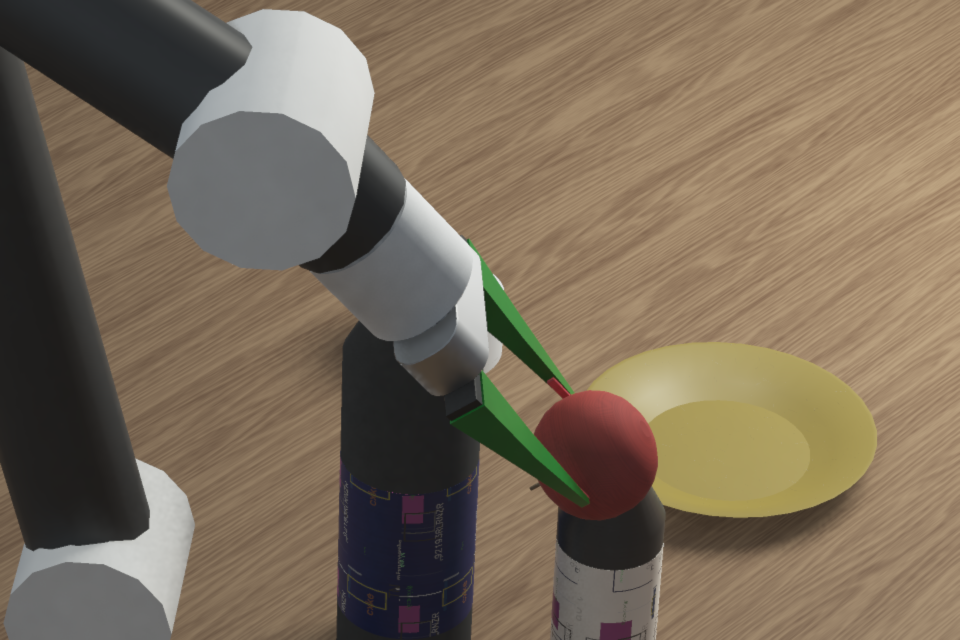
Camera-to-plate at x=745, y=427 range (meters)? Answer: 2.77
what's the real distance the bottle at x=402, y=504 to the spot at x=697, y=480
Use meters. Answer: 0.34
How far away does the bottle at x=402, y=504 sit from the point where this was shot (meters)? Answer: 2.44
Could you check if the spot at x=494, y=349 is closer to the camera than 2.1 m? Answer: no
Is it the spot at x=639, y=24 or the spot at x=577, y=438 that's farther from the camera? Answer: spot at x=639, y=24
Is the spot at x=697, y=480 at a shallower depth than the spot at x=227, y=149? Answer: no
